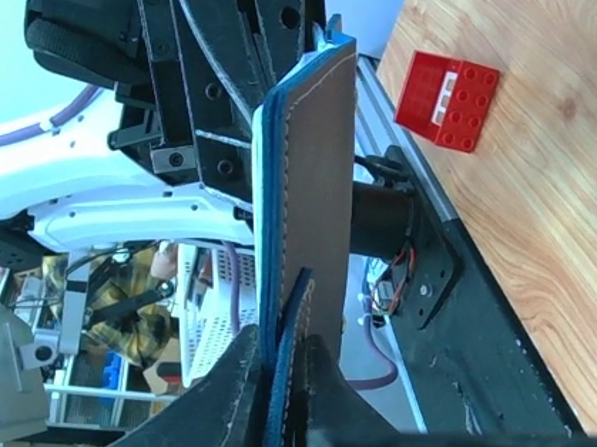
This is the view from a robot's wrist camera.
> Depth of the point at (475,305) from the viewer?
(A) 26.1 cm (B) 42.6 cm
(B)
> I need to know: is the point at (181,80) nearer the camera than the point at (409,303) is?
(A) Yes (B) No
(A)
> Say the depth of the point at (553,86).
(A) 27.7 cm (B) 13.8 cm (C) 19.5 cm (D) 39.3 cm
(D)
